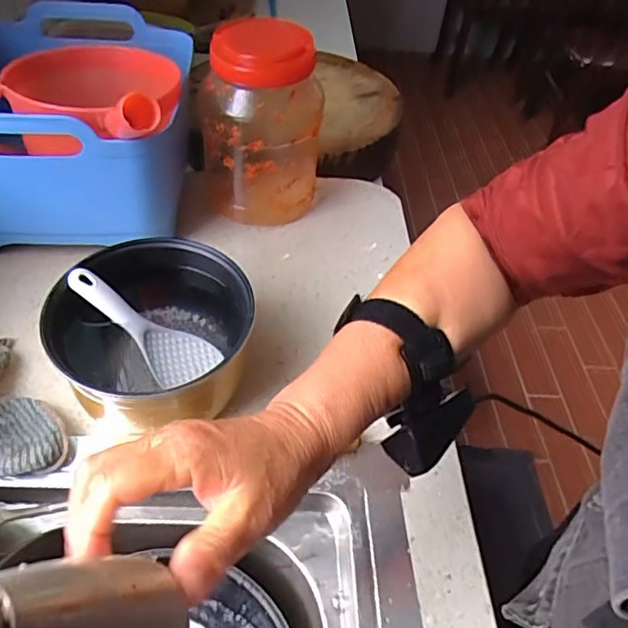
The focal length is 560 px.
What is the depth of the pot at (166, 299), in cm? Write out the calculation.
Edge pixels: (39, 329), (253, 329)
Actual size ≈ 20.7 cm
Size in the image = 253 - 39 = 214 px
Distance from the camera = focal length × actual size / size in the image = 560 × 20.7 / 214 = 54.2 cm
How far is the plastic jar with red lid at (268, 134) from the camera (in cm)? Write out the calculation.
Edge pixels: (260, 17), (260, 226)
Actual size ≈ 26.5 cm
Size in the image = 226 - 17 = 209 px
Distance from the camera = focal length × actual size / size in the image = 560 × 26.5 / 209 = 71.0 cm
